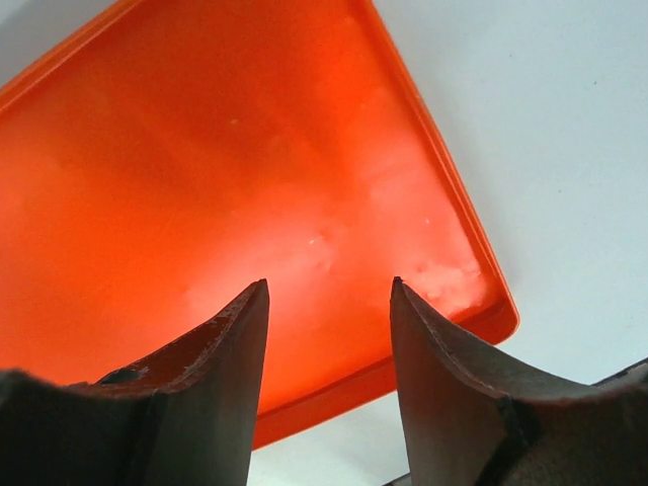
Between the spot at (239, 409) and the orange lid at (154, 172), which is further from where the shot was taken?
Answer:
orange lid at (154, 172)
